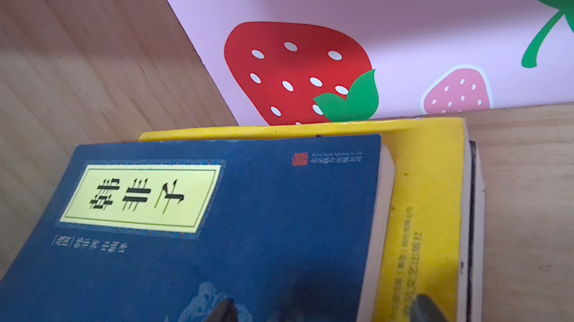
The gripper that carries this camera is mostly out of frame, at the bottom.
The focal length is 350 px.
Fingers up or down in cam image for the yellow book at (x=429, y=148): Up
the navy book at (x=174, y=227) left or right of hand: Left
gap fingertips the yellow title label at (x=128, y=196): 4.5 inches
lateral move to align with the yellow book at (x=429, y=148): 1.8 inches right
